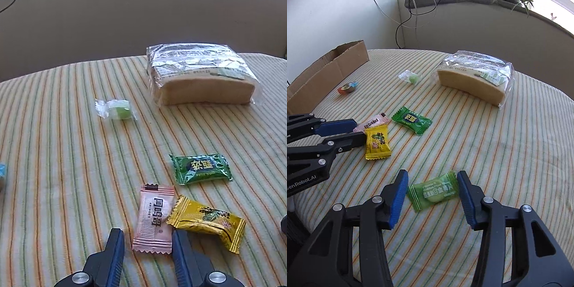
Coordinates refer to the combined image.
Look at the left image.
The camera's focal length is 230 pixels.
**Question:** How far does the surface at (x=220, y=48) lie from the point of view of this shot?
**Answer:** 24.4 cm.

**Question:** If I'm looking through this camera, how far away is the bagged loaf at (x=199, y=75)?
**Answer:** 20.8 cm.

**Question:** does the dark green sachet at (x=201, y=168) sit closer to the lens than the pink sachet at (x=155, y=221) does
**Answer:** No.

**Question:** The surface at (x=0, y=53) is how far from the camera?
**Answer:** 48.3 cm.

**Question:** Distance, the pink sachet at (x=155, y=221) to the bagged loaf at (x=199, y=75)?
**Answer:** 14.6 cm.

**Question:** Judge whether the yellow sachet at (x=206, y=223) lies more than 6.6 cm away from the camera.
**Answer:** Yes.

